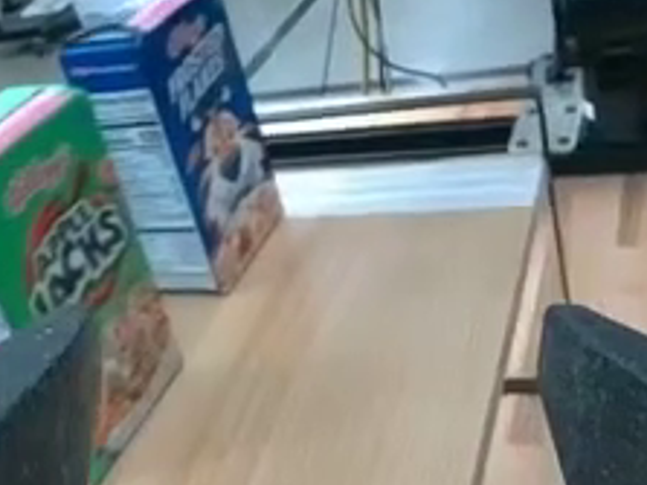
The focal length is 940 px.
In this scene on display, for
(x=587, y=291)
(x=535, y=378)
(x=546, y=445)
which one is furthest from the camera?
(x=587, y=291)

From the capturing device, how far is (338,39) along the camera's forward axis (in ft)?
11.80

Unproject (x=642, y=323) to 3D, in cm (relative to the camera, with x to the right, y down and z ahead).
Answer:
(18.1, 4.5, 55.9)

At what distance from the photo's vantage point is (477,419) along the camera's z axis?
31.3 cm

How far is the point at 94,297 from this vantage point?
0.32 metres

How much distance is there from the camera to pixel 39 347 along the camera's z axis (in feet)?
0.30

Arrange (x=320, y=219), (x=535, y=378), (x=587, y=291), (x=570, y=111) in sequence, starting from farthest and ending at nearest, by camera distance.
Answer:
(x=570, y=111) > (x=587, y=291) > (x=535, y=378) > (x=320, y=219)

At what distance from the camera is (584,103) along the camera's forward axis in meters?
0.72

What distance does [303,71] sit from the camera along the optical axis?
341.7 centimetres

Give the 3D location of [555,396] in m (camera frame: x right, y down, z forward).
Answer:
(0.025, 0.017, 0.106)

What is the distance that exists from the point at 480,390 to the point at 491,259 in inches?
3.05

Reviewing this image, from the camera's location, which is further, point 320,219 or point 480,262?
point 320,219

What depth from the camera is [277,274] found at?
41.6 centimetres

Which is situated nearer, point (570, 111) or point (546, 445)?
point (546, 445)

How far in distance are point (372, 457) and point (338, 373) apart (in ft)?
0.15

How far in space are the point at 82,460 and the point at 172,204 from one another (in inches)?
11.63

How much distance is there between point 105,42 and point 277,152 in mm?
495

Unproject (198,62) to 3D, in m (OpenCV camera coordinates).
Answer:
(-0.053, -0.076, 0.389)

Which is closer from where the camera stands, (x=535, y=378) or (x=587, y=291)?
(x=535, y=378)

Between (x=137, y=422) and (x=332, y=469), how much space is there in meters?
0.08

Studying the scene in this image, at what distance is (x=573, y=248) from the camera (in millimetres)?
635

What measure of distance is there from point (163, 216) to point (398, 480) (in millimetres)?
156

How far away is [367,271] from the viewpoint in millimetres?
400
